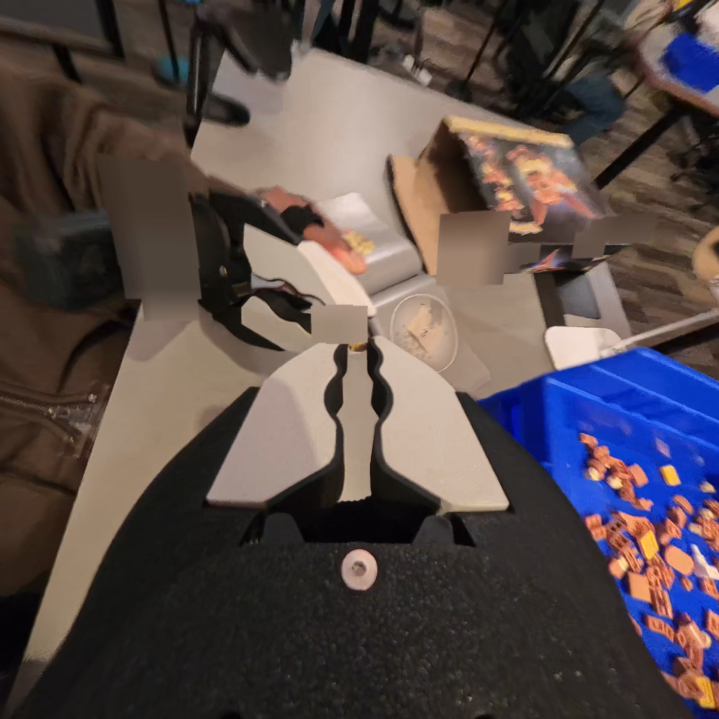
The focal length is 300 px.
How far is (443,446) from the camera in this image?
7.7 cm

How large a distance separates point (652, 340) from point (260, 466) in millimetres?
2685

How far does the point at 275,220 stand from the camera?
171 millimetres

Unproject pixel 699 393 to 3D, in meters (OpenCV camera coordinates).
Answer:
(0.226, 0.022, 0.200)

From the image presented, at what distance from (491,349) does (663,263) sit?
290.1 cm

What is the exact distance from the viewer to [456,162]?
1.928 ft

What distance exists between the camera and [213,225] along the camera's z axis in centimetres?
18.6

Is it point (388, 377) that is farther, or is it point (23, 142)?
point (23, 142)

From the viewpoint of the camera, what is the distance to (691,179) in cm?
302.3

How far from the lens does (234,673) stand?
0.129ft

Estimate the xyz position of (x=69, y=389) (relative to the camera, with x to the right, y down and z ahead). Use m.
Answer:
(-0.273, 0.028, 0.284)

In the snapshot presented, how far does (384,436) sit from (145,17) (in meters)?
2.908

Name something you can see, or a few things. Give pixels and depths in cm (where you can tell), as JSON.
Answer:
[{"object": "blue bin", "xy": [584, 393], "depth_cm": 22.1}, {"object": "open instruction booklet", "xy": [381, 241], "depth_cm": 43.5}, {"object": "clear round lid", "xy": [424, 334]}, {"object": "grey table", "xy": [148, 408], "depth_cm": 29.9}]

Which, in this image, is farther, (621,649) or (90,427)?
(90,427)

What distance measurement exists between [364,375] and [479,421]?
0.956ft

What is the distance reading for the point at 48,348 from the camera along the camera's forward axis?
0.270 m

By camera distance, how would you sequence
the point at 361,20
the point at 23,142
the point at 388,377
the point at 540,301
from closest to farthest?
the point at 388,377
the point at 23,142
the point at 540,301
the point at 361,20

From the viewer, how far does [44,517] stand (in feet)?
0.858
